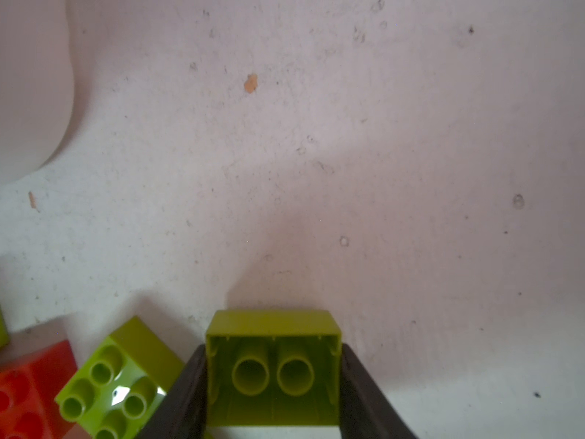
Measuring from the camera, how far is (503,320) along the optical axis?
0.119 meters

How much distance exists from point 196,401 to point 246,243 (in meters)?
0.056

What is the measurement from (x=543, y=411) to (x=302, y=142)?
0.508 ft

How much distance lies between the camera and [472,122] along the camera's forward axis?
4.57 inches

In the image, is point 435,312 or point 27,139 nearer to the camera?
point 27,139

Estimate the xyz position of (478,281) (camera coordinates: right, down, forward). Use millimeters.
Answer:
(81, 26, 118)

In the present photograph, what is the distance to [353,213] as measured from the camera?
0.112m

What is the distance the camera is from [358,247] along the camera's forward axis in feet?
0.370

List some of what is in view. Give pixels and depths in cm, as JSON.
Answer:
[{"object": "lime green brick", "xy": [272, 376], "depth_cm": 9.1}]

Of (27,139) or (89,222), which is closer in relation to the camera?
(27,139)

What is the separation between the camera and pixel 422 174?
0.376ft

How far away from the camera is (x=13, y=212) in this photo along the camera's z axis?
0.318 feet

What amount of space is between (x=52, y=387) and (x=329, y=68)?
0.558ft

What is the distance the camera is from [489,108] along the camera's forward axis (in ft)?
0.383

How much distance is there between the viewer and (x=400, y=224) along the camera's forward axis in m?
0.114

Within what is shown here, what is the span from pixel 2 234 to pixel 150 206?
0.222 ft

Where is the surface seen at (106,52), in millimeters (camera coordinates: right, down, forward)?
(-81, -68, 99)
